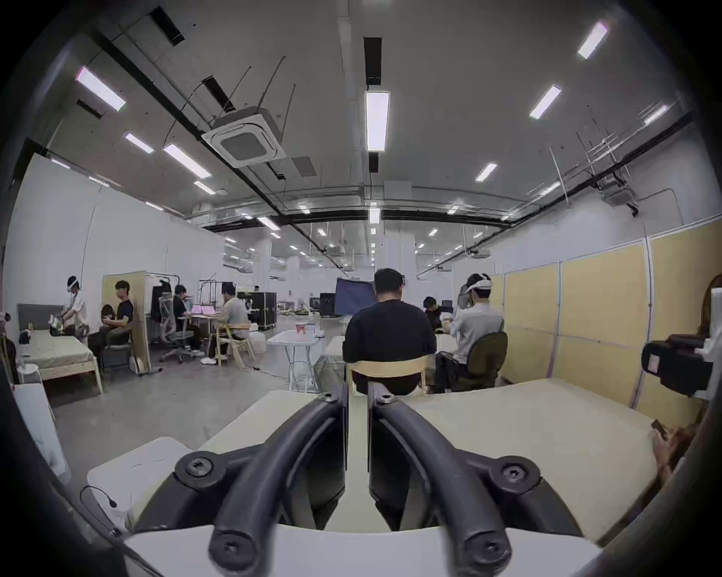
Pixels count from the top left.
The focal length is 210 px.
1. What's farther from the viewpoint: the surface at (322, 195) or the surface at (191, 393)?
(a) the surface at (322, 195)
(b) the surface at (191, 393)
(a)
2. What depth does the camera see the surface at (494, 277) at?
(a) 1.41 m
(b) 5.09 m
(c) 9.69 m
(d) 2.67 m
(d)
3. Tell me the distance from the viewpoint to the surface at (493, 446).
(a) 0.27 m
(b) 0.86 m
(c) 0.40 m
(d) 0.59 m
(d)
4. Guess how far the surface at (267, 293) is from the lens.
(a) 6.77 m
(b) 1.91 m
(c) 3.59 m
(d) 1.01 m
(a)
